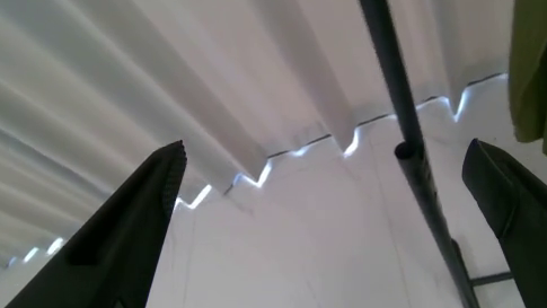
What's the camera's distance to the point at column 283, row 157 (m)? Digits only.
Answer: 1.558
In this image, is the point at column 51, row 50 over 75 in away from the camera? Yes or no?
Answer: no
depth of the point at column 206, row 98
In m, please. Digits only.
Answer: 1.280
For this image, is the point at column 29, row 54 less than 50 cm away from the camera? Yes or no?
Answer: no
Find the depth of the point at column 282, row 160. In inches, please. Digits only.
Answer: 61.1
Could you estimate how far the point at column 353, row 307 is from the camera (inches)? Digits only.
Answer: 41.7
